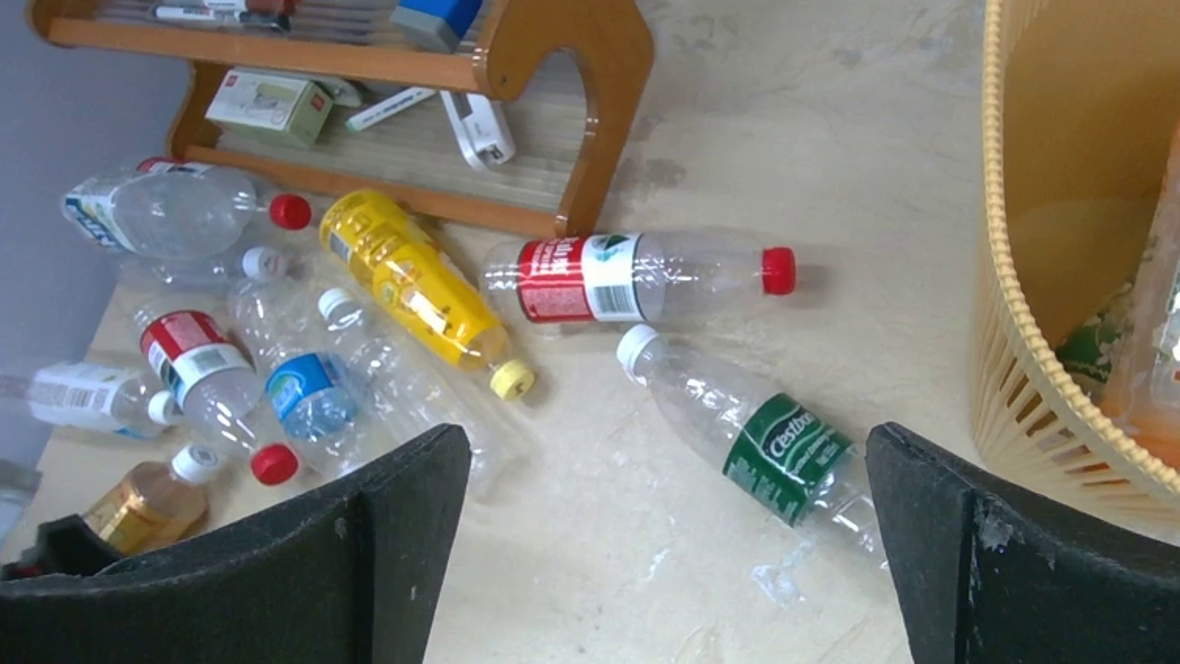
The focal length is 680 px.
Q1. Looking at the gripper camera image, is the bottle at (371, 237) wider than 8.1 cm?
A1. No

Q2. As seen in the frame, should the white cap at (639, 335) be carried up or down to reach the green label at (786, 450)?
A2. Down

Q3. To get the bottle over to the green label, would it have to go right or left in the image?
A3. Right

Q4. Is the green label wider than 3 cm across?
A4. Yes

